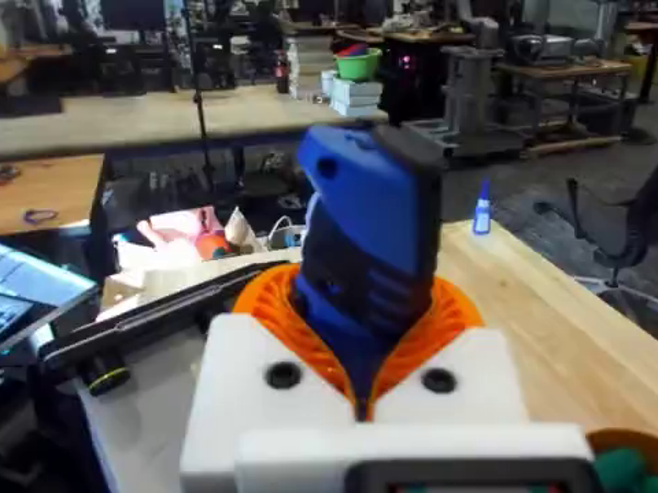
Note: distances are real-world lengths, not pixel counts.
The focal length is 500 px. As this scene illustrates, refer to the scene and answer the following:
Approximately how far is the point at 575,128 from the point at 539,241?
2243 mm

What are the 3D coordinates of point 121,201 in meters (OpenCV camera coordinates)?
(-1.097, -0.237, 2.703)

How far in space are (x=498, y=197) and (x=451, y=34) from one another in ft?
4.843

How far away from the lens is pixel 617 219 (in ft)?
5.429

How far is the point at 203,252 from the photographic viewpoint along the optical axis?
1012 mm

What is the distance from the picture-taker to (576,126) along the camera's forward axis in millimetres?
4411

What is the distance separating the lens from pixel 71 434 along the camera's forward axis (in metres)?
0.290

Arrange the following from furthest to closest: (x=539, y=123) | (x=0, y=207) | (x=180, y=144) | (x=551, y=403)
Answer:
1. (x=539, y=123)
2. (x=180, y=144)
3. (x=0, y=207)
4. (x=551, y=403)

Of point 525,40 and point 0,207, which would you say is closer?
point 0,207

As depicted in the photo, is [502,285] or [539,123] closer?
[502,285]

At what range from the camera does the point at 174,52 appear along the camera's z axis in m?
2.826

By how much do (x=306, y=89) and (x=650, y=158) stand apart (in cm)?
313.5

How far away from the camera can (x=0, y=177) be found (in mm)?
1504

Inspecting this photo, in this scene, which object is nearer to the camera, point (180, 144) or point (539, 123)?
point (180, 144)

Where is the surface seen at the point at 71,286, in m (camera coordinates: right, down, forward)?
(-0.386, 0.061, 0.774)

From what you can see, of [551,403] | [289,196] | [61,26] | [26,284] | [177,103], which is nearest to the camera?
[551,403]

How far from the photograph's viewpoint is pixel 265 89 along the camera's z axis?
2.568 meters

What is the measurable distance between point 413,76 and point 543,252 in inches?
87.57

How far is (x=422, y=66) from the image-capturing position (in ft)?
13.733

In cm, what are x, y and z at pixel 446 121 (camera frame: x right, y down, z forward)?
(95.9, -102.7, 404.7)

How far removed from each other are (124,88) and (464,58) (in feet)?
7.855

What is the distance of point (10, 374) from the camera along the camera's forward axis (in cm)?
34.7

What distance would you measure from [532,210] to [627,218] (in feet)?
4.869
